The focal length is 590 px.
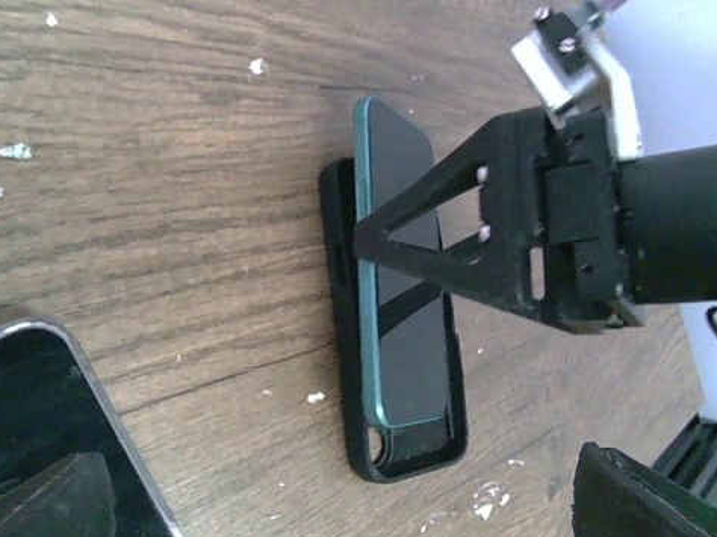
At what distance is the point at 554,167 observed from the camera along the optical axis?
0.20m

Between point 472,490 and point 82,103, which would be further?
point 472,490

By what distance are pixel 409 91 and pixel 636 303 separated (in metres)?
0.19

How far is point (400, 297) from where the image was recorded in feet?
0.87

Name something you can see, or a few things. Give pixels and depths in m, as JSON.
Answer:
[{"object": "opaque black cover", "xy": [409, 460], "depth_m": 0.284}]

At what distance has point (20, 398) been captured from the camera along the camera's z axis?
0.550 ft

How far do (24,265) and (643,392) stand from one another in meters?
0.47

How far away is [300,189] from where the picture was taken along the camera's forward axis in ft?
0.90

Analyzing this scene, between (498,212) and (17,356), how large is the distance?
15.7 cm

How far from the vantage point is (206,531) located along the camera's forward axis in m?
0.21

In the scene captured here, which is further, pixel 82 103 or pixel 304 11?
pixel 304 11

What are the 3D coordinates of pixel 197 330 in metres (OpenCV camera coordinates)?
(-0.061, 0.024, 0.223)

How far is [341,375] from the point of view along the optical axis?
0.27 m

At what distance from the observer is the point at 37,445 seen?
16.8 centimetres

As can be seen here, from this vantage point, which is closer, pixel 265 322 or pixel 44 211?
pixel 44 211

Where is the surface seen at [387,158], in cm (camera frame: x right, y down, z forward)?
(1.4, -5.1, 27.6)

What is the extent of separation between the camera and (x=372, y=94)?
32.6cm

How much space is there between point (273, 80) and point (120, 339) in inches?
5.55
